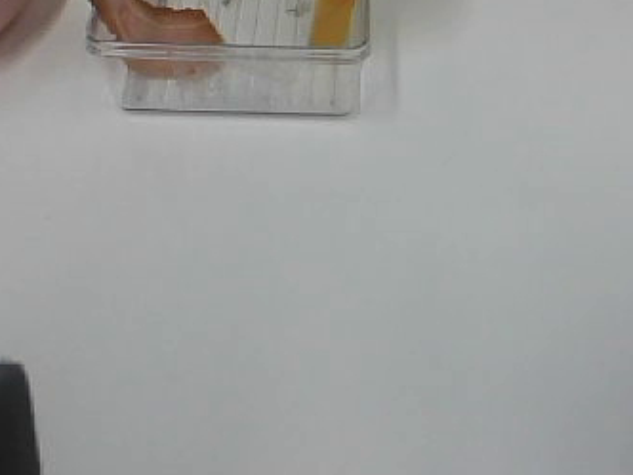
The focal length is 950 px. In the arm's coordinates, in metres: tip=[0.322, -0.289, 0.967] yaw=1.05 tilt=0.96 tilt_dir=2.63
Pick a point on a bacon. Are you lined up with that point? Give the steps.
Bacon: pixel (142, 21)
Where the gripper would land if lowered vertically: below the picture
Offset right in the picture ≈ -0.084 m
Offset up in the picture ≈ 0.275 m
Picture right, in the arm's axes = (cos(yaw), sin(yaw)) = (cos(1.05), sin(1.05)) = (0.498, 0.867)
Picture up, in the arm's axes = (-sin(yaw), cos(yaw)) = (-0.867, 0.498)
Move = offset right × picture right + offset up × picture up = -0.084 × (0.498, 0.867) + 0.275 × (-0.867, 0.498) = (-0.280, 0.064) m
Target = tip + move = (0.322, -0.289) + (-0.280, 0.064) = (0.042, -0.225) m
Length of the move = √((-0.280)² + 0.064²) = 0.287 m
Lined up (within 0.02 m)? 0.287 ≥ 0.02, so no
